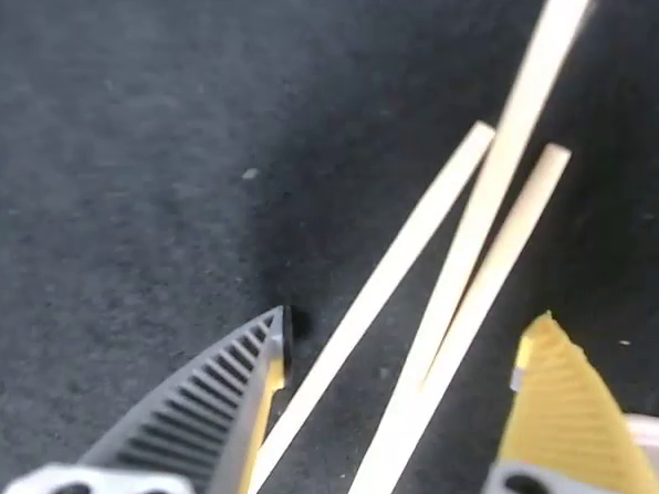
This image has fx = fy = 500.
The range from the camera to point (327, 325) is 114 mm.
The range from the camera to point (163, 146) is 91 mm.
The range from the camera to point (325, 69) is 85 mm.
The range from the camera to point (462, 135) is 93 mm.
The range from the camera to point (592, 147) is 95 mm.
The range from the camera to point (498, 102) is 90 mm.
